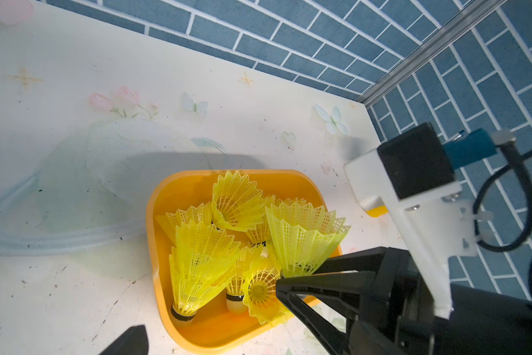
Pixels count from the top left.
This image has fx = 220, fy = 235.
What side-to-side motion aligns the claw with the shuttlecock located at (308, 233)? [mm] Digits only. Use signs: + is right.
=> +49
Tell me the along-axis distance from the gripper's tips to the shuttlecock located at (308, 233). [mm] Digits only.
=> 85
